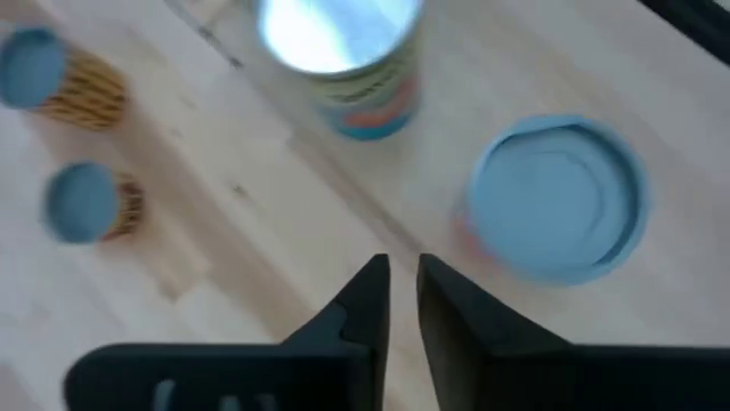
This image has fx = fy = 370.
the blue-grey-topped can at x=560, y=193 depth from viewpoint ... 14.5cm
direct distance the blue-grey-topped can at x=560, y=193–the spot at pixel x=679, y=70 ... 15.0cm
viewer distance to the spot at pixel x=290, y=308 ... 28.3cm
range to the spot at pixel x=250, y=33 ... 31.5cm
